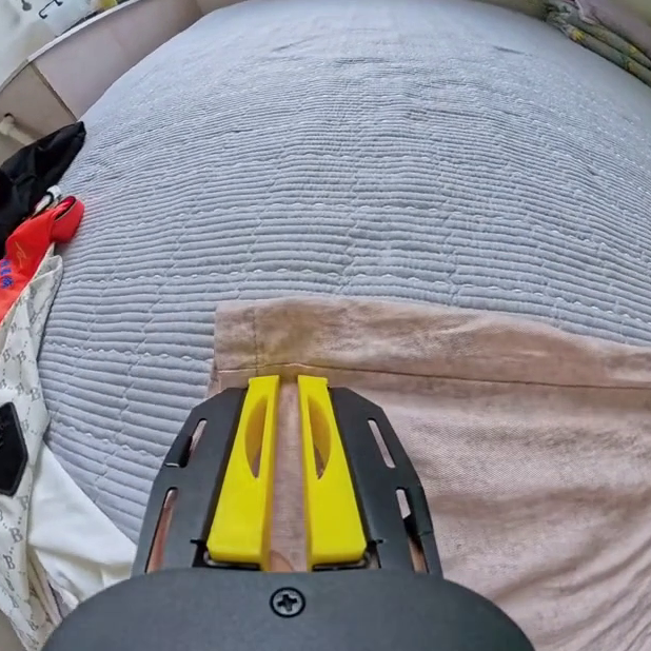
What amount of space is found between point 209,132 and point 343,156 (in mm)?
230

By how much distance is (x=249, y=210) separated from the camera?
0.293m

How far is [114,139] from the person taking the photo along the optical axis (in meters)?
0.453

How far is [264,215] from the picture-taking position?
0.286 metres

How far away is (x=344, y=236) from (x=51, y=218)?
402 mm

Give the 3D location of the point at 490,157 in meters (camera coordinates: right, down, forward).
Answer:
(0.195, -0.202, 0.298)

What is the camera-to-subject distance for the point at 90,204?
14.36 inches

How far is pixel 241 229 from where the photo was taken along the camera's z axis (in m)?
0.283

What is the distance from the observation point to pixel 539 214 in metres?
0.257

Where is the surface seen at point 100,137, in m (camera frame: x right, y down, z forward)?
(-0.480, -0.447, 0.479)

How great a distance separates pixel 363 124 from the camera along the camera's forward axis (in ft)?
1.119

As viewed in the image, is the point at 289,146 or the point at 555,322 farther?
the point at 289,146

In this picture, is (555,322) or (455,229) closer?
(555,322)

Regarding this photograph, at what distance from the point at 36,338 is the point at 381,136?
469 millimetres

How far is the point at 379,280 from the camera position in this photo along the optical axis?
23.6 centimetres

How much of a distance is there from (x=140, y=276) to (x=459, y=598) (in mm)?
342

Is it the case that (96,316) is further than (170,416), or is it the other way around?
(96,316)

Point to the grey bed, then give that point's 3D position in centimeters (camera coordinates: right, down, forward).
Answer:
(374, 171), at (5.4, -16.5, 29.8)
